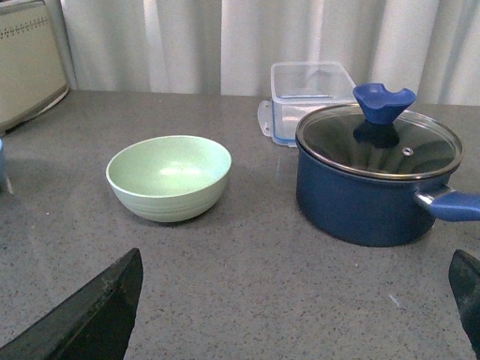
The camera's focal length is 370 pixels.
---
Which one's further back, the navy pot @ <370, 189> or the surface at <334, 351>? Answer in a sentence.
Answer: Between the surface at <334, 351> and the navy pot @ <370, 189>, the one that lies farther from the camera is the navy pot @ <370, 189>.
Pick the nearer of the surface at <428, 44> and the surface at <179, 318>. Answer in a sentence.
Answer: Of the surface at <428, 44> and the surface at <179, 318>, nearest the camera position is the surface at <179, 318>.
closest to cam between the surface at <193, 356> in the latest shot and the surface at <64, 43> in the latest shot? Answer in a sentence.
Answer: Of the surface at <193, 356> in the latest shot and the surface at <64, 43> in the latest shot, nearest the camera position is the surface at <193, 356> in the latest shot.
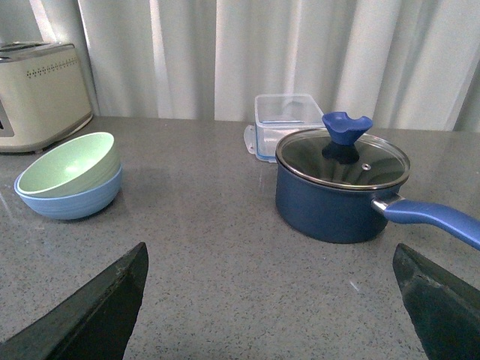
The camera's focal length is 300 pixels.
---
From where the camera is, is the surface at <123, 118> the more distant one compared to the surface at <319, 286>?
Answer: yes
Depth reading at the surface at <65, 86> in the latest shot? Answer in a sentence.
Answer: Seen from the camera, the surface at <65, 86> in the latest shot lies at a depth of 659 mm.
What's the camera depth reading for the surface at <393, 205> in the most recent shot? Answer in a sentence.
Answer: Looking through the camera, the surface at <393, 205> in the most recent shot is about 321 mm away.
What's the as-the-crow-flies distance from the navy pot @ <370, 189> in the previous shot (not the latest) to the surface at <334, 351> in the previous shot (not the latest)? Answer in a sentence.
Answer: The 3D distance between the navy pot @ <370, 189> in the previous shot (not the latest) and the surface at <334, 351> in the previous shot (not the latest) comes to 142 mm.
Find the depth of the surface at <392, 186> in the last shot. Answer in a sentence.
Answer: Along the camera's viewing axis, the surface at <392, 186> in the last shot is 335 mm out.
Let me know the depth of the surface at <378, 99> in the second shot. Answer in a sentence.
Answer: From where the picture was taken, the surface at <378, 99> in the second shot is about 736 mm away.
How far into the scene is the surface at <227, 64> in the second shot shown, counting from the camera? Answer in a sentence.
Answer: The surface at <227, 64> in the second shot shown lies at roughly 700 mm from the camera.
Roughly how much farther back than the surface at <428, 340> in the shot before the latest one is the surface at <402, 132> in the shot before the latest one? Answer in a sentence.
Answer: Taking the surface at <428, 340> in the shot before the latest one as the reference, the surface at <402, 132> in the shot before the latest one is farther away by 104 mm.
